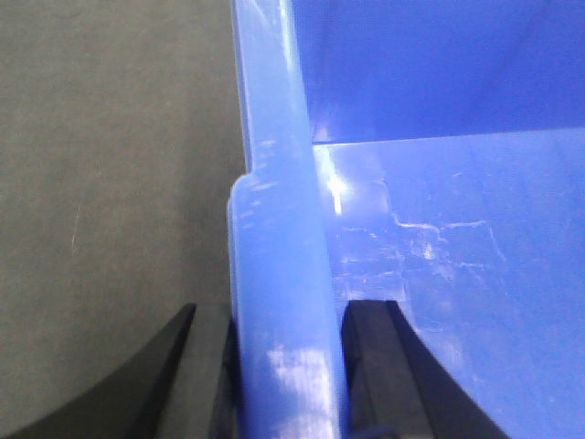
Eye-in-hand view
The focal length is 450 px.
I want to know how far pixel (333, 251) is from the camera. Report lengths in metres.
approx. 0.29 metres
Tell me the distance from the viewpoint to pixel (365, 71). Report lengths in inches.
approx. 10 inches
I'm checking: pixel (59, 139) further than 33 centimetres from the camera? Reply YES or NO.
YES
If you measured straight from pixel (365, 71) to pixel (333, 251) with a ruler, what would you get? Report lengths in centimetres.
approx. 11 centimetres
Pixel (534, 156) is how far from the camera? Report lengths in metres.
approx. 0.32 metres
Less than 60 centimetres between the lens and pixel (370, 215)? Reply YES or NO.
YES
